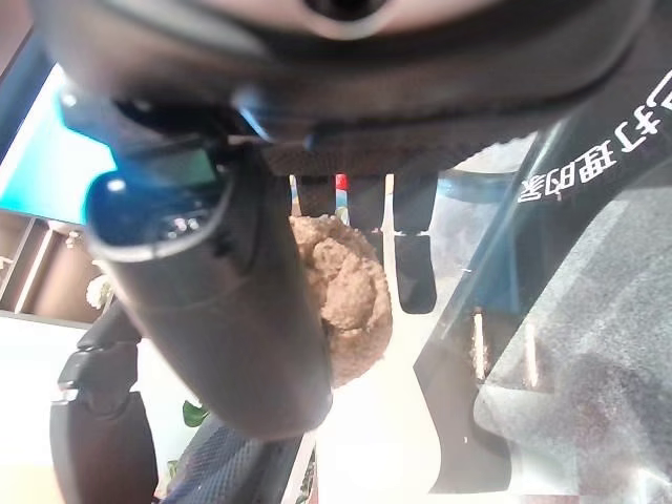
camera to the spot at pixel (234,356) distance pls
Close to 68 mm.

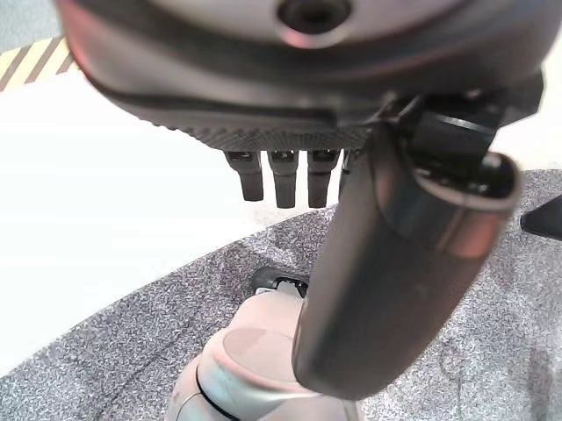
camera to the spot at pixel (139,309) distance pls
Close to 463 mm.

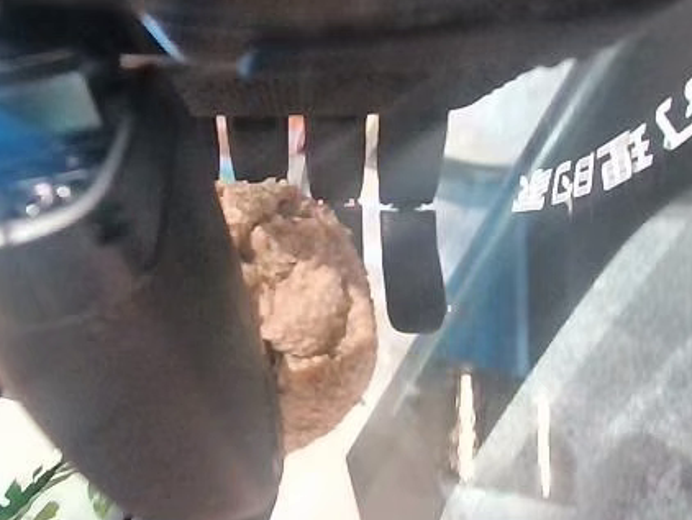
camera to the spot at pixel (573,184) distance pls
Close to 305 mm.

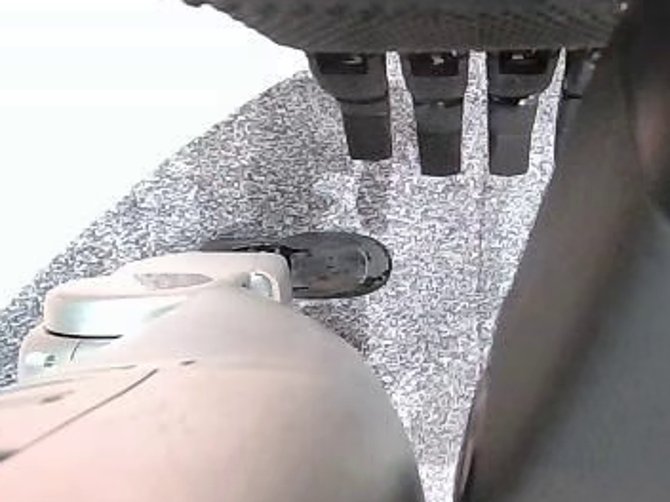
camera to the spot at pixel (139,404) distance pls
Close to 143 mm.

